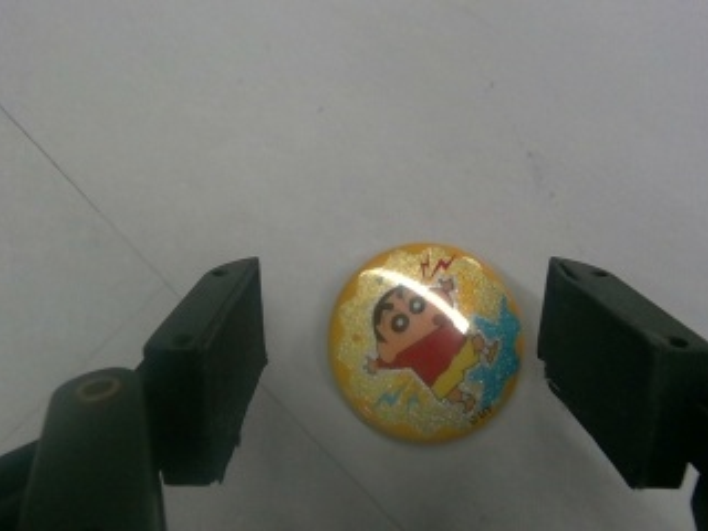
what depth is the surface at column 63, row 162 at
It's about 13.0 cm away.
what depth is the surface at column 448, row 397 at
It's about 10.5 cm away.
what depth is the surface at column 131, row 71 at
It's about 13.4 cm away.
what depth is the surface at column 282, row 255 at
It's about 12.0 cm away.
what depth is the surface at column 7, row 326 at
It's about 12.1 cm away.
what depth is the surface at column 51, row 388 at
It's about 11.7 cm away.
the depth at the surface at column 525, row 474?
Close to 10.7 cm.
